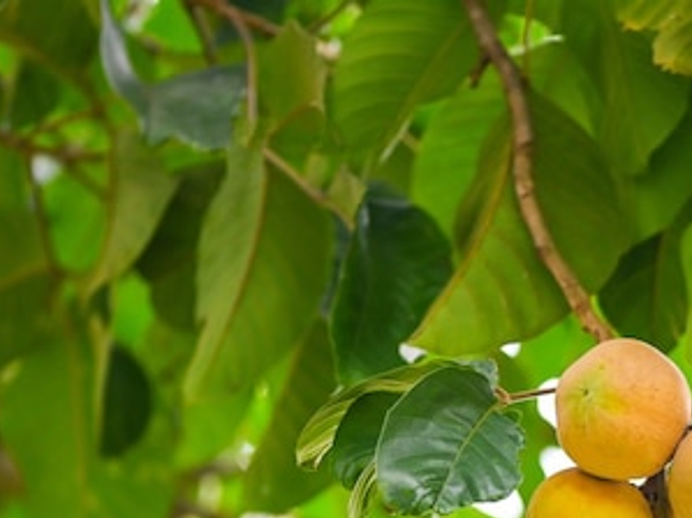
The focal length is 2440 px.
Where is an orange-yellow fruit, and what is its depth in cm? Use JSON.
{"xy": [621, 410], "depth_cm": 111.7}
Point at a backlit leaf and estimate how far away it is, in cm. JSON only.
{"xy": [255, 274], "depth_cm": 154.0}
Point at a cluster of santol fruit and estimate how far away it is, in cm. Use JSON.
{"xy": [653, 482], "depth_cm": 117.3}
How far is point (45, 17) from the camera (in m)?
1.747
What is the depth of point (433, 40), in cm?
153.2
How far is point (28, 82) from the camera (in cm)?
185.8
